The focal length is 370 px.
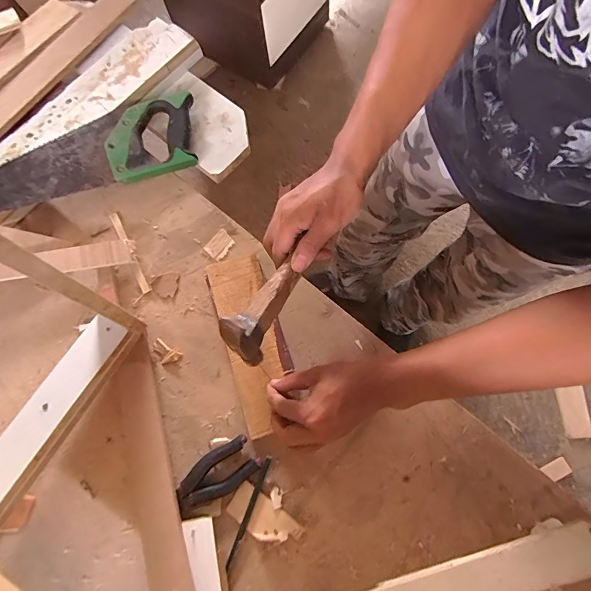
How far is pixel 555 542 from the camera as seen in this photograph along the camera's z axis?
0.337 metres

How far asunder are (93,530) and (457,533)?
431mm

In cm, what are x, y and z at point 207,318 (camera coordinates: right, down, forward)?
(-12.2, 3.2, 50.6)

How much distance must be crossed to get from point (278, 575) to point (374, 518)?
127 mm

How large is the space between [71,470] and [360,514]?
1.187 feet

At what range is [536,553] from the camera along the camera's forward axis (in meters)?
0.338

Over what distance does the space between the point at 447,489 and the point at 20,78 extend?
88.5 cm

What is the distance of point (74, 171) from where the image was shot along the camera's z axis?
0.543 m

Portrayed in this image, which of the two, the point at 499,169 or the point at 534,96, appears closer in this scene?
the point at 534,96

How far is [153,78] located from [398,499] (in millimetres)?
696

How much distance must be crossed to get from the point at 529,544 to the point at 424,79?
463 mm

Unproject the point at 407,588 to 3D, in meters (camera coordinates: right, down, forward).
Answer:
(0.110, 0.287, 0.359)

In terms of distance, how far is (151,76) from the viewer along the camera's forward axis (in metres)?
0.578

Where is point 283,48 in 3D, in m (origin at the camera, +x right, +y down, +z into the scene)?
(-0.045, -0.917, 1.364)

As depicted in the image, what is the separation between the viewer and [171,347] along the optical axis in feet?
1.607

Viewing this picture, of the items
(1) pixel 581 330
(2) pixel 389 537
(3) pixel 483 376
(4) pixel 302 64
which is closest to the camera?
(1) pixel 581 330

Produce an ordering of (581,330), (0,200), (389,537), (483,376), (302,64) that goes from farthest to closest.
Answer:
1. (302,64)
2. (0,200)
3. (389,537)
4. (483,376)
5. (581,330)

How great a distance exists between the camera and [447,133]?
1.683ft

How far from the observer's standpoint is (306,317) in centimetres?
50.0

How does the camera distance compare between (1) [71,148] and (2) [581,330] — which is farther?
(1) [71,148]

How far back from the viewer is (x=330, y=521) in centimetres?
43.3

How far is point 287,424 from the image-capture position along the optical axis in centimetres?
41.3

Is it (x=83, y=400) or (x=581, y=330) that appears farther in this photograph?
(x=83, y=400)
